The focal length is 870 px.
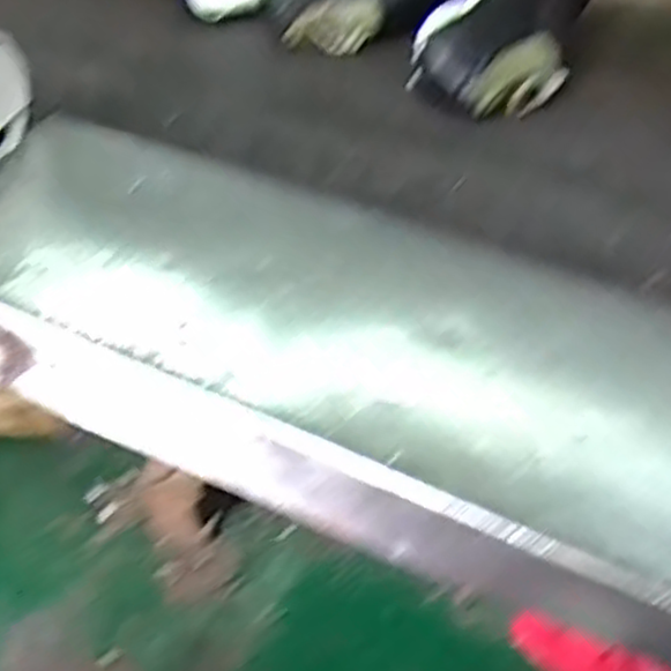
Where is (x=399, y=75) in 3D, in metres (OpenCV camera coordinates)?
(0.068, -0.276, 0.928)

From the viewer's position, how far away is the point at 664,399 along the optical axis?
542mm

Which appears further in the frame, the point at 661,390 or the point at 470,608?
the point at 470,608

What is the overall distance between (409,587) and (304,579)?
152mm

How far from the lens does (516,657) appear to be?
115.3 centimetres

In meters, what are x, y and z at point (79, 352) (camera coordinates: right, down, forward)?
(-0.177, 0.012, 0.604)

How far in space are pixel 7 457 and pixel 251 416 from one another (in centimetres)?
97.8

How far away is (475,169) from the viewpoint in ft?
2.632

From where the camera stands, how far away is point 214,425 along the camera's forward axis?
56.0cm

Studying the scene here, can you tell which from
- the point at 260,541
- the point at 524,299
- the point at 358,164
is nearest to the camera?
the point at 524,299

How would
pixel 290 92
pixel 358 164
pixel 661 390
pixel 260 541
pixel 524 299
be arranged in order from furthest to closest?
1. pixel 260 541
2. pixel 290 92
3. pixel 358 164
4. pixel 524 299
5. pixel 661 390

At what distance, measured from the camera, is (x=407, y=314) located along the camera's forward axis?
602mm

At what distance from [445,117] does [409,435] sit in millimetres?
451

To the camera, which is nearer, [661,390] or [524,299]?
[661,390]

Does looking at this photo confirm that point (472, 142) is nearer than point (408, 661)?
Yes

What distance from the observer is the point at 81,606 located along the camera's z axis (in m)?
1.232

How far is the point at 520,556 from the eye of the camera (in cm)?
47.6

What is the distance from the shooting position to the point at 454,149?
840mm

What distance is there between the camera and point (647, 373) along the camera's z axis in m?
0.557

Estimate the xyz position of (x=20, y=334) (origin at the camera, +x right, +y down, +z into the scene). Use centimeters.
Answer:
(-22.1, -0.1, 61.4)

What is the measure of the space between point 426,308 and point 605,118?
1.224 feet

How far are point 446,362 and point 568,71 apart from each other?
18.42 inches
